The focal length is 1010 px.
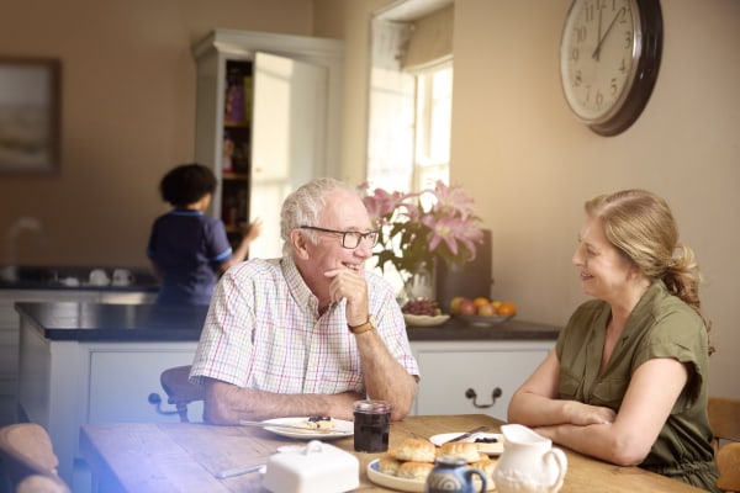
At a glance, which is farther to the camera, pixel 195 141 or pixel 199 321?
pixel 195 141

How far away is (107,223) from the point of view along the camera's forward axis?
6.06 metres

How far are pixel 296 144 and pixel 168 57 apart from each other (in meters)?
1.05

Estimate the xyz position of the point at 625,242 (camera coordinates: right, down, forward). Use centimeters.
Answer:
(54, -1, 212)

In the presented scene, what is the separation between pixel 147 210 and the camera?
613 cm

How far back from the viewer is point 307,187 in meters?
2.34

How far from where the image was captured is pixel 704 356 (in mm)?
2059

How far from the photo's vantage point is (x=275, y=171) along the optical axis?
5.69m

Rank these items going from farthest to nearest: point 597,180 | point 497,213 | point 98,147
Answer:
point 98,147 > point 497,213 > point 597,180

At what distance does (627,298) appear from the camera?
216 cm

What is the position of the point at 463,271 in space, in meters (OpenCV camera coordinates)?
(0.36, 0.10, 3.90)

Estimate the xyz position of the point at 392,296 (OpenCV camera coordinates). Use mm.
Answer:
(55, 121, 2451)

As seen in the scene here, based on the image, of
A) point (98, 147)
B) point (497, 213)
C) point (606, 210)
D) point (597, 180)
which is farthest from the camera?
point (98, 147)

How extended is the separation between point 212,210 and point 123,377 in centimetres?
291

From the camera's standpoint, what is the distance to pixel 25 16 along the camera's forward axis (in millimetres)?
5891

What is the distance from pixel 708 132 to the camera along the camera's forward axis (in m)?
2.79

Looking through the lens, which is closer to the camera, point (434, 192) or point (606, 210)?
point (606, 210)

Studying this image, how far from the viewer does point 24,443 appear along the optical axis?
1290 mm

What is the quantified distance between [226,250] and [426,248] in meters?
1.23

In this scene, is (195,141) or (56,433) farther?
(195,141)

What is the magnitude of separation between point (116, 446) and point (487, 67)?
8.79ft

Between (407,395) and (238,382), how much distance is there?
0.38m

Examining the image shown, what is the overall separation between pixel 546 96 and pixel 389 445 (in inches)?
81.3
